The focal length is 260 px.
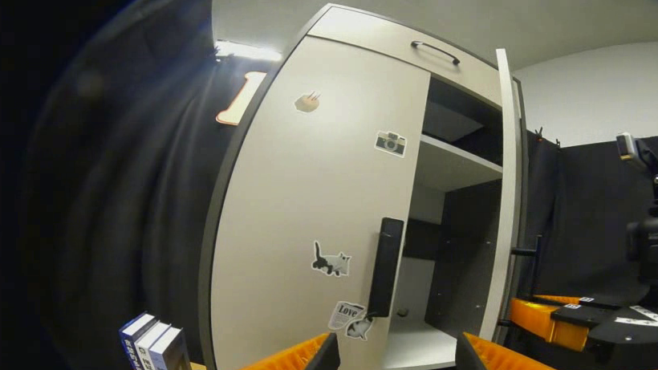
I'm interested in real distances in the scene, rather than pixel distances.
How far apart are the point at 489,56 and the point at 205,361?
2.398 m

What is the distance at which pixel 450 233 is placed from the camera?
61.1 centimetres

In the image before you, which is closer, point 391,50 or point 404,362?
point 404,362

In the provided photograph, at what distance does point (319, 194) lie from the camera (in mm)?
329

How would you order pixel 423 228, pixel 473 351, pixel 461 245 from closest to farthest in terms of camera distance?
pixel 473 351 < pixel 461 245 < pixel 423 228

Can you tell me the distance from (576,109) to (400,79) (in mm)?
1522

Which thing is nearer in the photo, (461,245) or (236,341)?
(236,341)

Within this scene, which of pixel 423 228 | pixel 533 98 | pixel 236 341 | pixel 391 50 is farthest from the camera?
pixel 533 98

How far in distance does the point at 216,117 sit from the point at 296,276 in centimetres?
79.5

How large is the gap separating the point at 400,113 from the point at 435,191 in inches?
15.91

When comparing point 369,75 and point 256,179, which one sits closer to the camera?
point 256,179

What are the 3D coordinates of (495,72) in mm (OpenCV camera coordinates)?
(362, -328, 466)

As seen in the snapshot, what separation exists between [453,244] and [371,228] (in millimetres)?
377

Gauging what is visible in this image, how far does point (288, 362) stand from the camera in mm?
98

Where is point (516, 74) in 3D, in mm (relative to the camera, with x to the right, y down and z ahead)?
(1467, -1180, 1580)

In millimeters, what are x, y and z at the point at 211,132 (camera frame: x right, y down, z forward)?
(-432, -220, 843)

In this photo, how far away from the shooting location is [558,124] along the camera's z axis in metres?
1.108

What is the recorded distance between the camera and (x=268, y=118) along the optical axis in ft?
1.123

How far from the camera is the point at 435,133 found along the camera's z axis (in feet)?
2.156

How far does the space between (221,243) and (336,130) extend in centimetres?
22.6

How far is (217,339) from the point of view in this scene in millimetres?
258

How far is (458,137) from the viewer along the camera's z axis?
2.091ft

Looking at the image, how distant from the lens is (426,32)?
458mm
